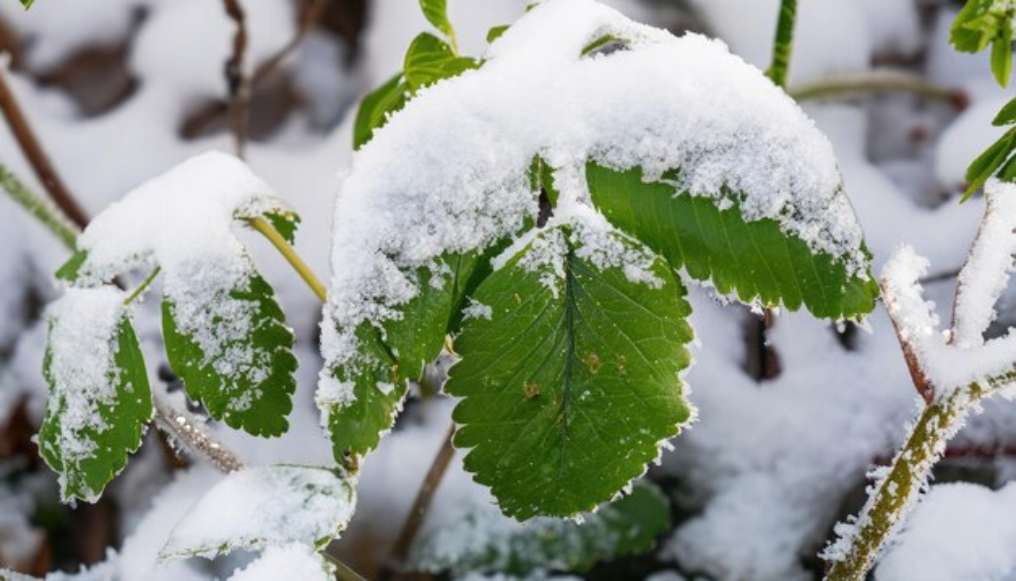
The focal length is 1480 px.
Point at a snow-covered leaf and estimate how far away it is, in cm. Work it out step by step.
Location: (570, 372)
Edge pixels: (521, 518), (619, 236)
Size in the image = √((619 - 521)² + (518 - 236)²) = 299 px
True size ≈ 5.2 cm
Distance from the camera = focal length × true size / size in the image = 1480 × 5.2 / 299 = 25.7 cm
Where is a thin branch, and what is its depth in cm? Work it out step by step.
Location: (878, 86)
Edge pixels: (791, 88), (964, 93)
Size in the image = √((964 - 791)² + (93 - 88)²) = 173 px
True size ≈ 5.0 cm
Distance from the camera = focal length × true size / size in the image = 1480 × 5.0 / 173 = 42.8 cm
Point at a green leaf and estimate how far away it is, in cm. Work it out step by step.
Location: (729, 247)
Edge pixels: (589, 185), (869, 309)
Size in the image = √((869 - 589)² + (309 - 185)²) = 306 px
True size ≈ 5.3 cm
Distance from the camera = focal length × true size / size in the image = 1480 × 5.3 / 306 = 25.6 cm
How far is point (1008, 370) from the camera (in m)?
0.256
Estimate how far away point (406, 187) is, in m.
0.258
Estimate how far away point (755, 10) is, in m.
0.437
